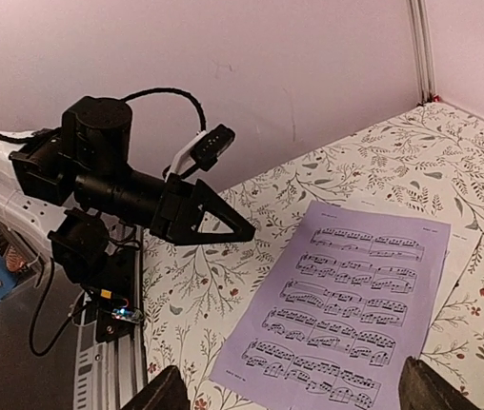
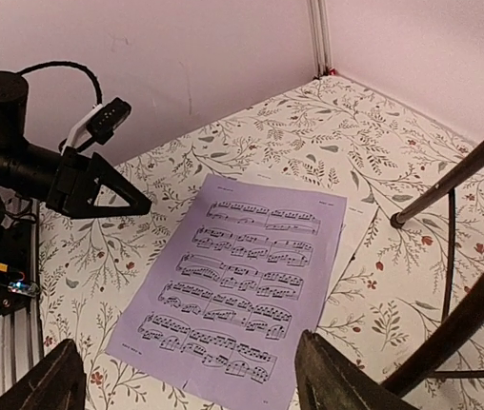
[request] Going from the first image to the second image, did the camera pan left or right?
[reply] right
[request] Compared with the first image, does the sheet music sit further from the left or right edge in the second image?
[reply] right
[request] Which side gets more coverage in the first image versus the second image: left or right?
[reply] left
